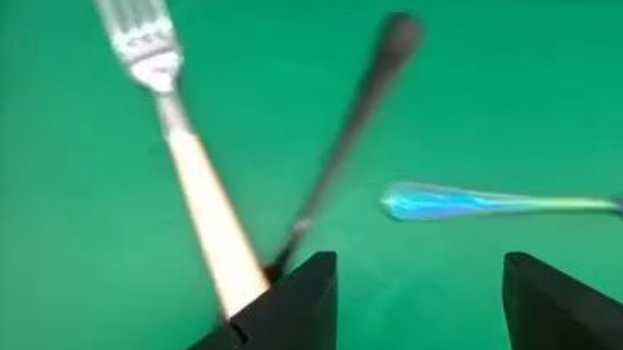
[request] Picture the camera frozen in place: which way must the handle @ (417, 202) move to reach the horizontal centre of the image?
[reply] Left
[request] Suppose the gripper extends 3.1 in forward. Do the fingertips end up short of the point level with the handle? (yes/no)
[reply] Yes
